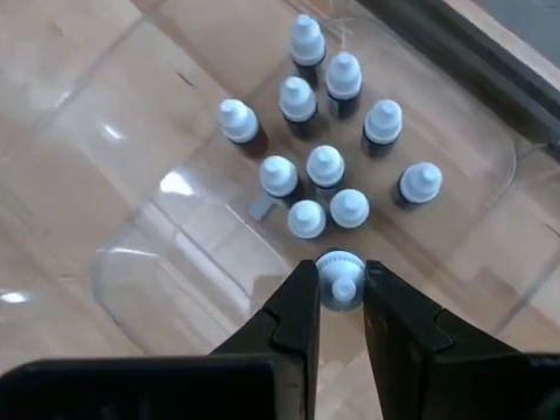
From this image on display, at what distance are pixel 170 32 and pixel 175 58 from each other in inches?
0.73

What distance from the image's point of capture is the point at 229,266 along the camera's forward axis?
216 millimetres

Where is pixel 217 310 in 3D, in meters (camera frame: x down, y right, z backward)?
(0.056, -0.034, -0.214)

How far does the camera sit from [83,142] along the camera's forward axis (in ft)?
0.787

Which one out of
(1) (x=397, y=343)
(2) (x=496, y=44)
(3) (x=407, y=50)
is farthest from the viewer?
(3) (x=407, y=50)

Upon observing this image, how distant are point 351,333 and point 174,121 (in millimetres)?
161

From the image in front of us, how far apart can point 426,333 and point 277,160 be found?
0.128 meters

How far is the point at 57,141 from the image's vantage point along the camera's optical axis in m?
0.243

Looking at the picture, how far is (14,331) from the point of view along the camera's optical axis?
0.752ft

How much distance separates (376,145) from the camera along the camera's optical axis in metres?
0.211

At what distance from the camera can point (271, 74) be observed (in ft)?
0.744

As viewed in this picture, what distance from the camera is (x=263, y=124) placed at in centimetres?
22.4

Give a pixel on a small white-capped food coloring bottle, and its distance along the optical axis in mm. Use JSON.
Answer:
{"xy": [338, 284], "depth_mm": 111}

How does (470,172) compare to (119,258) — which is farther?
(119,258)

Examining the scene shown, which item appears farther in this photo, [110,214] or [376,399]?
[110,214]

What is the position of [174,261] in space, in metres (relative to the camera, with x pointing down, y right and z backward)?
(0.030, -0.060, -0.221)

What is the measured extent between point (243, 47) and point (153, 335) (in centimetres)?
17.7

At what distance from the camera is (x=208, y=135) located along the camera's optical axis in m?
0.228
